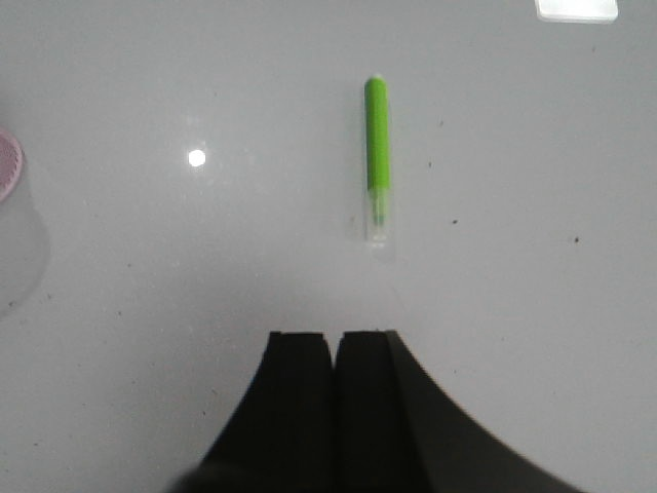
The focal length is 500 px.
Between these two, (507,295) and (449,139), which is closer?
(507,295)

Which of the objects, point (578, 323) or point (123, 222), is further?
point (123, 222)

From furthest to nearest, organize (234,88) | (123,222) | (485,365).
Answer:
1. (234,88)
2. (123,222)
3. (485,365)

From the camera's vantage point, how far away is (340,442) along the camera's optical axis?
8.5 cm

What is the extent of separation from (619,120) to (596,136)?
0.02m

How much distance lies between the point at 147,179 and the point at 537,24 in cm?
33.0

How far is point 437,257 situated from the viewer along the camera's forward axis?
33.4 cm

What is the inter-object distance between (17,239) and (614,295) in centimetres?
39.6

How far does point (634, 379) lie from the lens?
0.30 metres

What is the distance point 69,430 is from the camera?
0.977ft

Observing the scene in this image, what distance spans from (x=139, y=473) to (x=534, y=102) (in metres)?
0.36

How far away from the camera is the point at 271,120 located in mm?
381

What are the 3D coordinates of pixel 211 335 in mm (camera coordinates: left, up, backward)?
(76, -63, -318)

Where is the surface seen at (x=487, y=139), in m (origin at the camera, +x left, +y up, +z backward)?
(-0.113, 0.071, -0.369)

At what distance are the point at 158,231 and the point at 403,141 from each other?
0.611ft

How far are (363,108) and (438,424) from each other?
1.072 ft

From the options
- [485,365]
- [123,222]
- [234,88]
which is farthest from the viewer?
[234,88]

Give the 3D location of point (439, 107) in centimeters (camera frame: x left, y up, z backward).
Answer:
(-8.1, 9.7, -38.1)

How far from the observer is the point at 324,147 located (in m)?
0.37

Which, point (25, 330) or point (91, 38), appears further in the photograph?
point (91, 38)

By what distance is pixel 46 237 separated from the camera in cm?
34.7

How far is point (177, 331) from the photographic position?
12.57 inches

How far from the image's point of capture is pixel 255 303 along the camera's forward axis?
32.5cm
